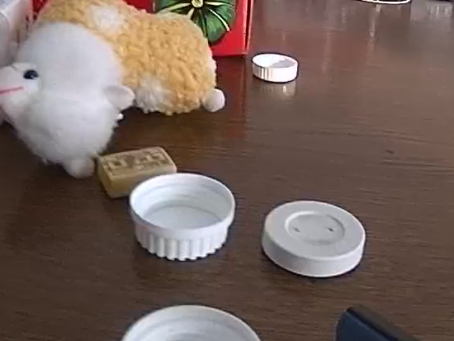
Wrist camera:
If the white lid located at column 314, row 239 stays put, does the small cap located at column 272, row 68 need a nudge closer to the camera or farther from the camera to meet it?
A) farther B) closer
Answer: B) closer
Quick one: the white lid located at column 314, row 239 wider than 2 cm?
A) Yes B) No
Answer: A) Yes
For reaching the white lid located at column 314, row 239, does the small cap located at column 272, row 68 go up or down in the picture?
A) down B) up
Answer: A) down
